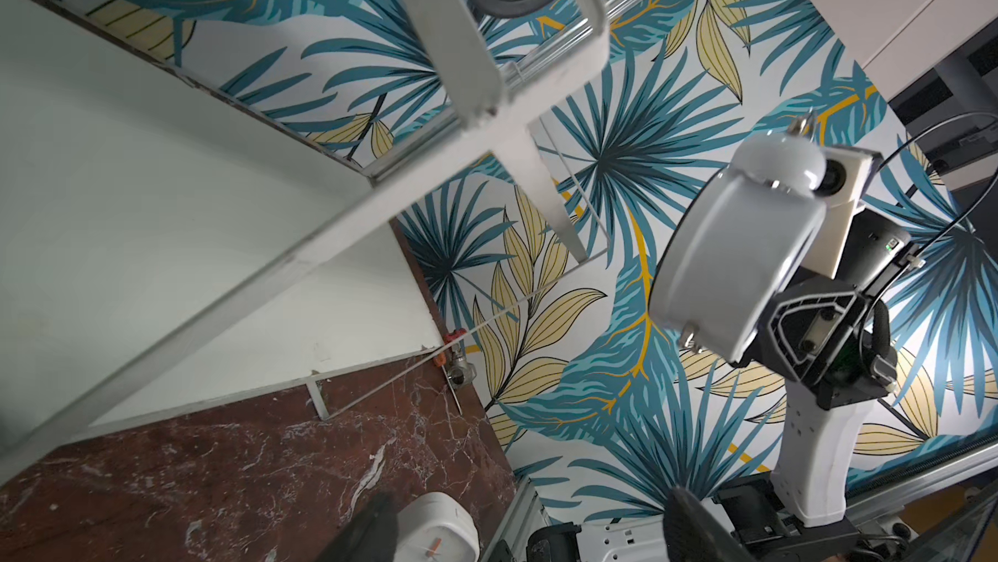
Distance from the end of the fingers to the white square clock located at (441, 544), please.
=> Approx. 36 centimeters
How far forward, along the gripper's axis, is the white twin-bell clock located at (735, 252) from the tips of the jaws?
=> Approx. 9 centimeters
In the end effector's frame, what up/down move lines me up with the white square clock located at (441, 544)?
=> 31 centimeters down
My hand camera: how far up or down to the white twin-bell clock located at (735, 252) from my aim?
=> 3 centimeters up
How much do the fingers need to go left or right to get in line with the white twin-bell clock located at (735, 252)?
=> 9 centimeters to the right
